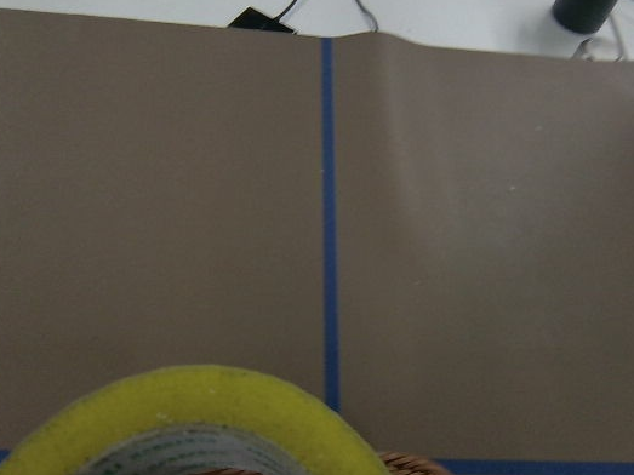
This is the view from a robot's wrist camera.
Distance of point column 286, row 274 from the lens? -> 428mm.
Work out how far point column 106, row 296 is from the camera's viewpoint. -> 410mm.
What's the camera's distance to point column 81, row 83? -> 498mm.
What's the camera's distance to point column 329, row 18? -> 706mm.
How far does the camera sit from point column 125, row 193? -> 450mm.
How far does the camera sit from point column 321, row 241? -> 443mm.
camera to point column 561, row 169 distance pls -> 495mm.
Distance from point column 321, row 241 to point column 561, row 169? -> 228mm.
